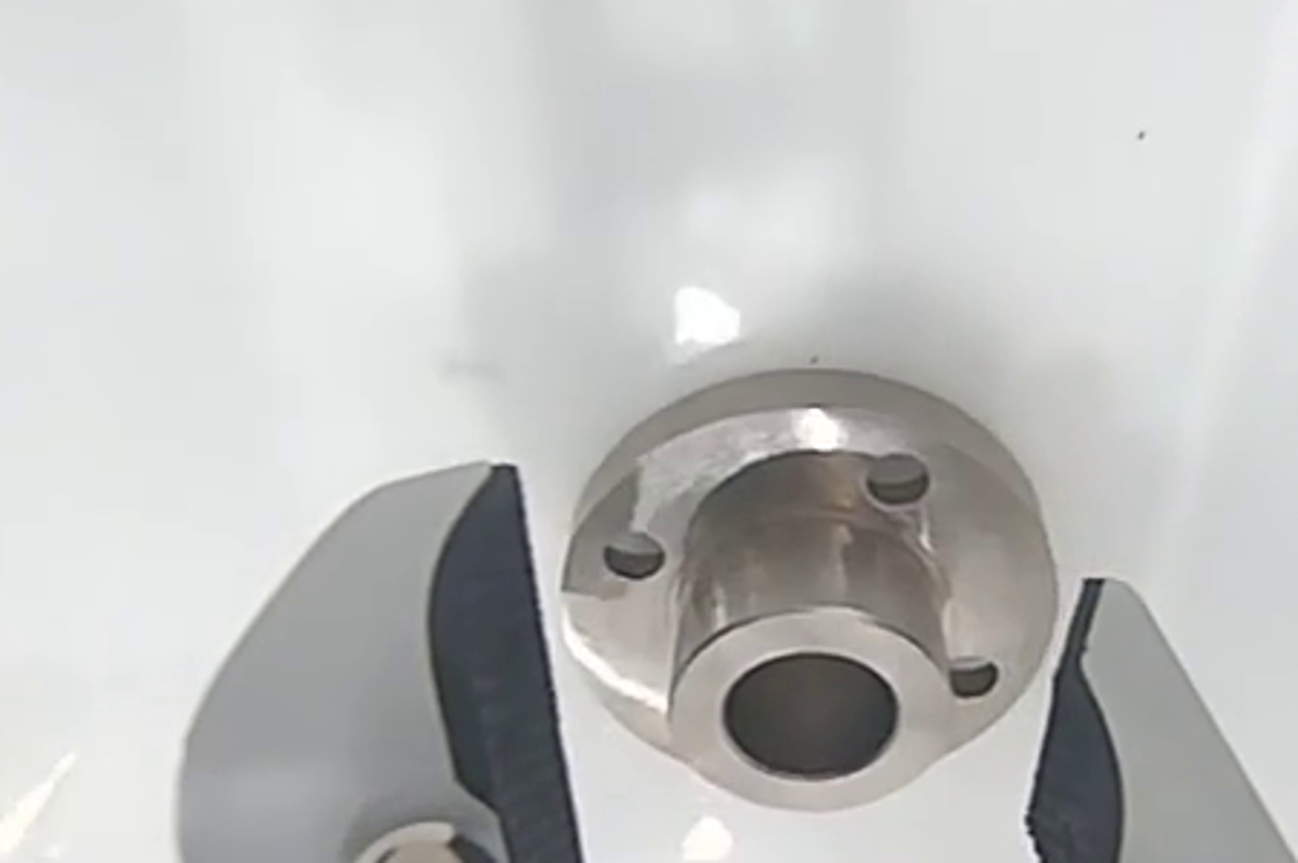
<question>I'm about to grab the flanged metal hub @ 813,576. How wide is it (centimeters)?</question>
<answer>4.8 cm</answer>
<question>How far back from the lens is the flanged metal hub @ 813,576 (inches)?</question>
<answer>5.5 in</answer>
